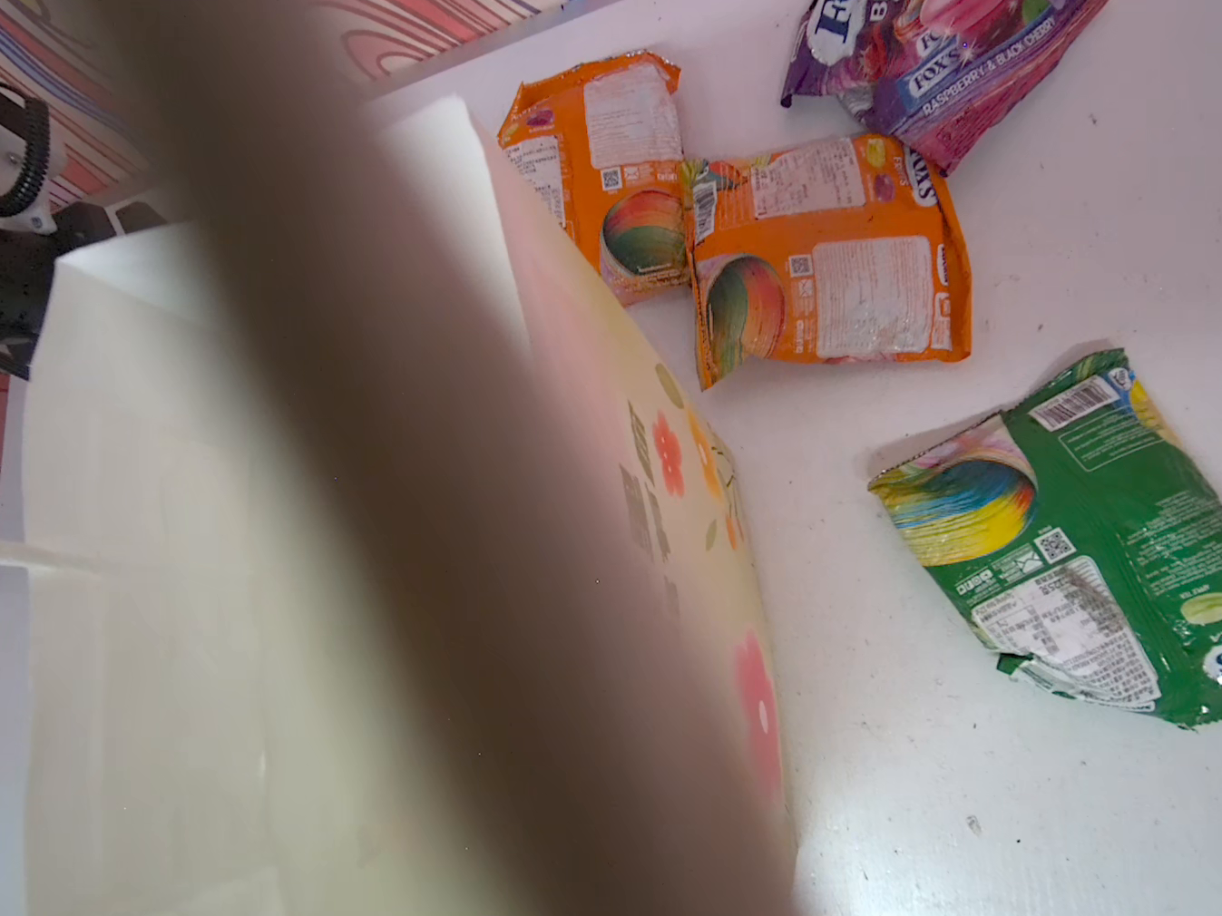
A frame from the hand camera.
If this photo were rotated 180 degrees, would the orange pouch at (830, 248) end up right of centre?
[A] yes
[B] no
B
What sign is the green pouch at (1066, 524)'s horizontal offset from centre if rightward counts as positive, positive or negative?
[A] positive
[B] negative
A
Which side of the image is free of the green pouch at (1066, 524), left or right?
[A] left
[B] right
A
